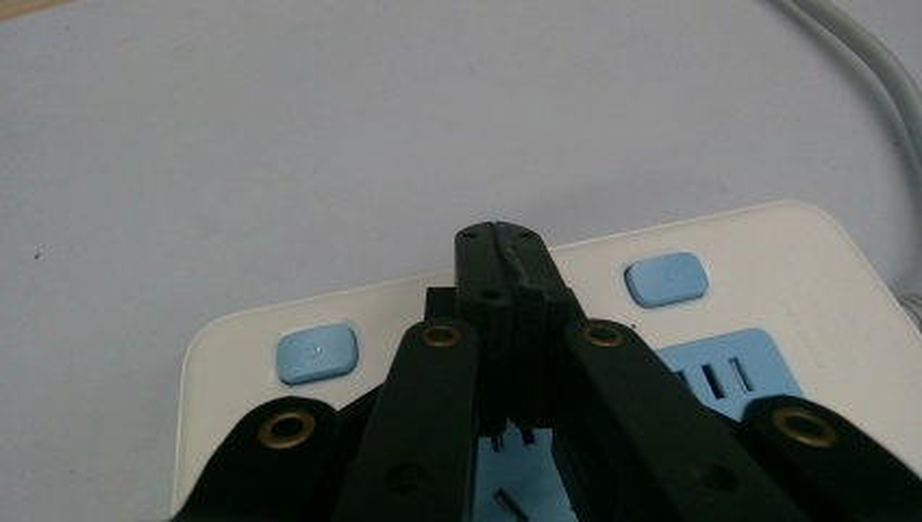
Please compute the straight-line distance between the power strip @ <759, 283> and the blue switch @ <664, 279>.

about 2.3 centimeters

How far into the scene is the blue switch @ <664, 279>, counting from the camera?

about 11.1 centimeters

